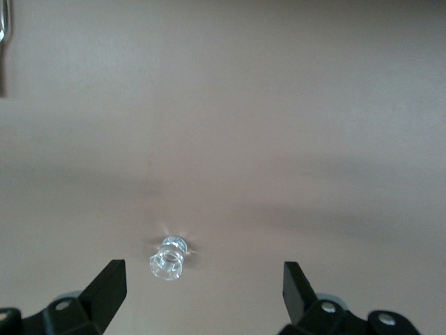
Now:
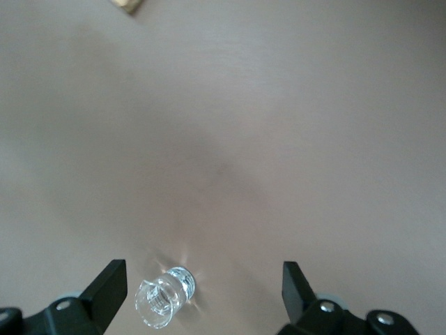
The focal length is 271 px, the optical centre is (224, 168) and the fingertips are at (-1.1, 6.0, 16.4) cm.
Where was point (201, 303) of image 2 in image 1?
[197, 248]
